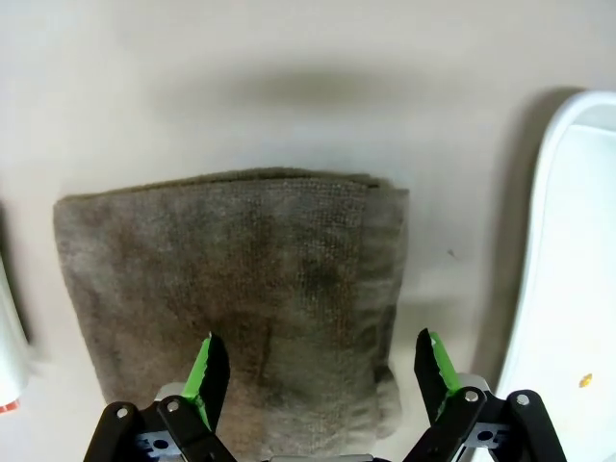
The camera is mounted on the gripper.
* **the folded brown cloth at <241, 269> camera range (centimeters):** 14
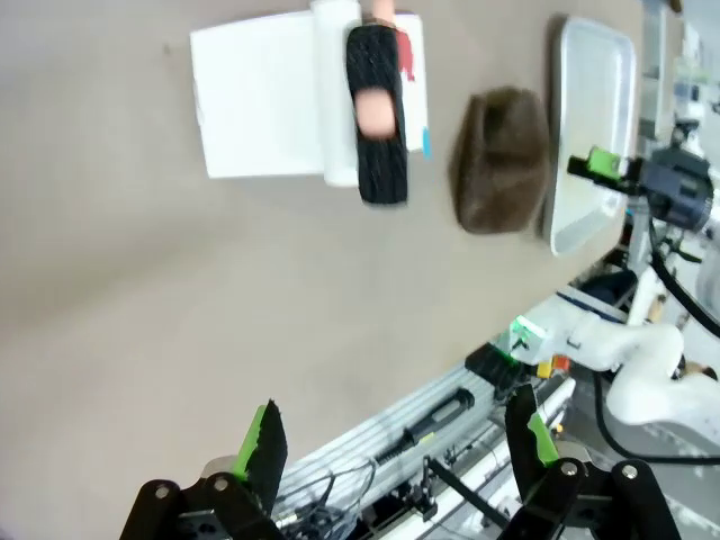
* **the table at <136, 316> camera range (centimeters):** 26
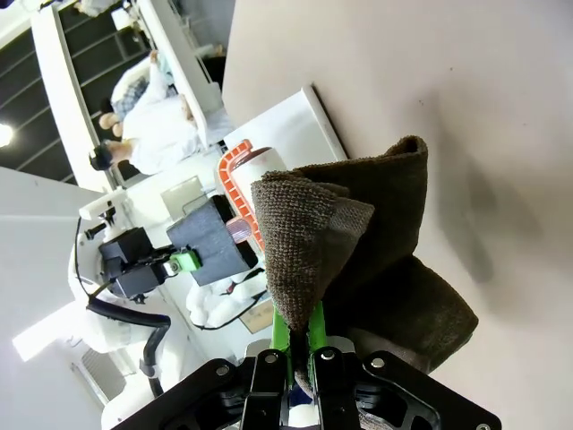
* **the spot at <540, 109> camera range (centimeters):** 11
